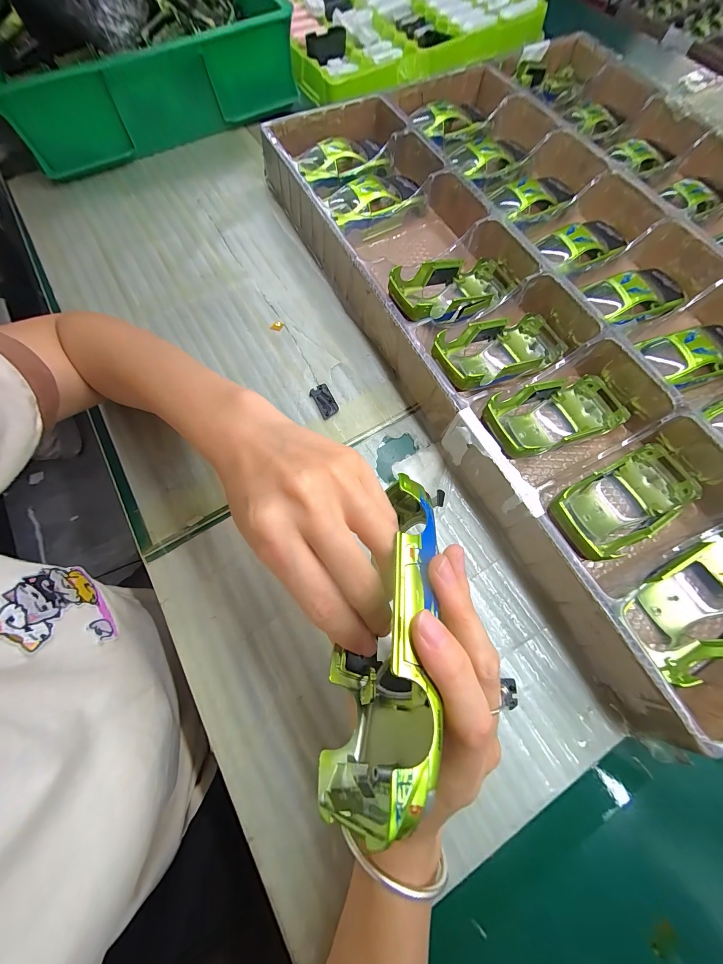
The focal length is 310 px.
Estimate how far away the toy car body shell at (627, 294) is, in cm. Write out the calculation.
Endpoints: (591, 305), (675, 283)
True size ~ 8.1 cm
Size in pixels = sqrt((675 - 591)**2 + (305 - 283)**2) = 87 px
Depth = focal length * true size / size in pixels = 310 * 8.1 / 87 = 28.9 cm
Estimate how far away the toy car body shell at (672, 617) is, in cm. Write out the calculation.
Endpoints: (701, 536), (701, 681)
True size ~ 10.0 cm
Size in pixels = 681 - 536 = 145 px
Depth = focal length * true size / size in pixels = 310 * 10.0 / 145 = 21.4 cm
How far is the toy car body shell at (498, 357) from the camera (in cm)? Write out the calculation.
Endpoints: (439, 366), (555, 334)
True size ~ 10.7 cm
Size in pixels = sqrt((555 - 439)**2 + (366 - 334)**2) = 120 px
Depth = focal length * true size / size in pixels = 310 * 10.7 / 120 = 27.6 cm
